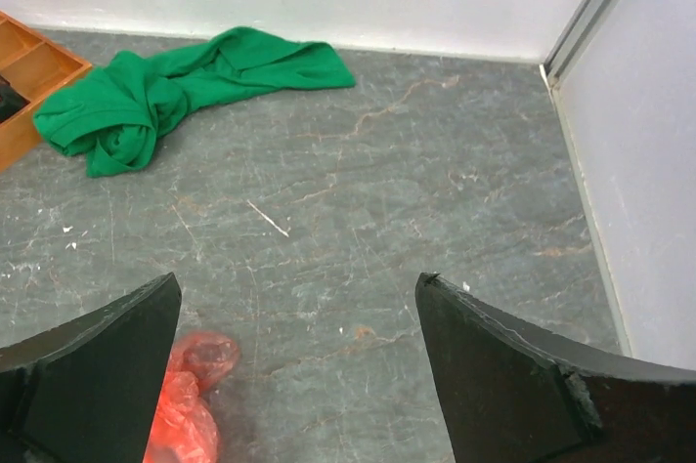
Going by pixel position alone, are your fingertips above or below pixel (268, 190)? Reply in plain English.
The fingertips appear below pixel (268, 190) in the picture.
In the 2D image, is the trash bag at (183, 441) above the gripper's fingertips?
No.
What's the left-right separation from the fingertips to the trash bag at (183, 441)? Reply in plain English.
Close to 8.4 cm to the left.
